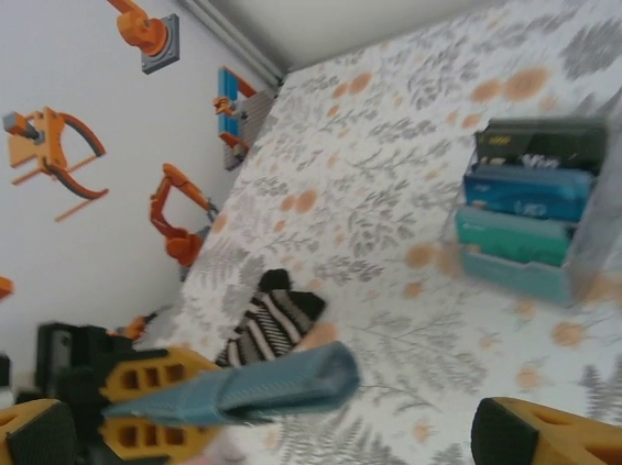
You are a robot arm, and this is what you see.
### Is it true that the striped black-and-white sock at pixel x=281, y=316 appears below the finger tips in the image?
No.

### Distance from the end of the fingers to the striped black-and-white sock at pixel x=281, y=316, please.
My estimate: 44.3 cm.

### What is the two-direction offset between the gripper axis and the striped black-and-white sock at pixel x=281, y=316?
Go 1.2 cm to the right and 22.3 cm down.

